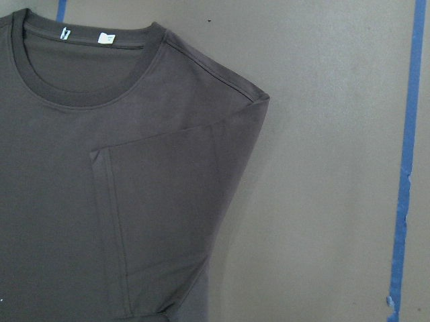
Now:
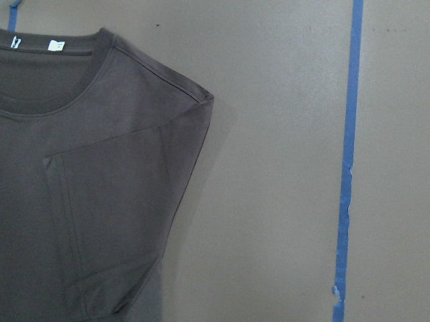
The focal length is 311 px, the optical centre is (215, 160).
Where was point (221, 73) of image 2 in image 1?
[275, 72]
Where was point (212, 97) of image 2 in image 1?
[268, 97]
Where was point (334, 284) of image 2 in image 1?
[388, 295]
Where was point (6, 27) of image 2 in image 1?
[54, 18]
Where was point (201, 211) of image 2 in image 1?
[251, 213]
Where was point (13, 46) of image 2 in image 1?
[62, 37]
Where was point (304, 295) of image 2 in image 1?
[357, 304]
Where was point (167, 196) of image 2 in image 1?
[217, 196]
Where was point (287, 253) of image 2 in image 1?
[341, 259]
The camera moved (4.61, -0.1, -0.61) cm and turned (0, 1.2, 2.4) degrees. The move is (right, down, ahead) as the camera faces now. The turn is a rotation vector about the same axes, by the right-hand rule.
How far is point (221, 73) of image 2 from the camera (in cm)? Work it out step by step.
Match in image 1: (275, 72)
Lens distortion: small
With the camera's turn undone = (275, 72) rotated by (0, -1.2, -2.4) degrees = (265, 70)
Disparity in x = 265 - 221 = 44 px
Pixels from centre = 265 - 215 = 50 px
Depth = (focal length * move right - pixels from centre * move ahead) / disparity = (311 * 4.61 - 50 * (-0.61)) / 44 = (1433.71 - (-30.5)) / 44 = 1464.21 / 44 = 33.3 cm
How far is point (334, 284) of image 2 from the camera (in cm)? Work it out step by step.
Match in image 1: (388, 295)
Lens distortion: small
With the camera's turn undone = (388, 295) rotated by (0, -1.2, -2.4) degrees = (385, 286)
Disparity in x = 385 - 334 = 51 px
Pixels from centre = 385 - 215 = 170 px
Depth = (focal length * move right - pixels from centre * move ahead) / disparity = (311 * 4.61 - 170 * (-0.61)) / 51 = (1433.71 - (-103.7)) / 51 = 1537.41 / 51 = 30.1 cm
